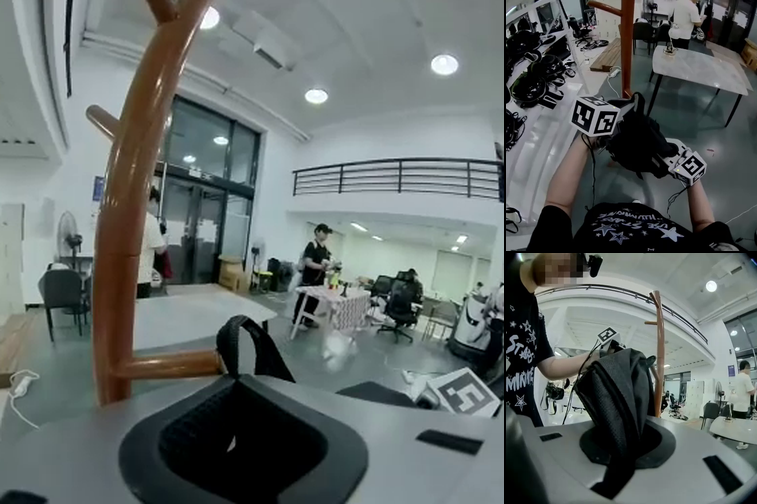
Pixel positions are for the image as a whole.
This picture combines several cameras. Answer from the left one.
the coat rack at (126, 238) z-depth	12 cm.
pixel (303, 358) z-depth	222 cm.
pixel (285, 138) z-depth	607 cm.
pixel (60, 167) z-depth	259 cm.
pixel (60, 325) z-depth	182 cm.
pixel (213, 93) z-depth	430 cm.
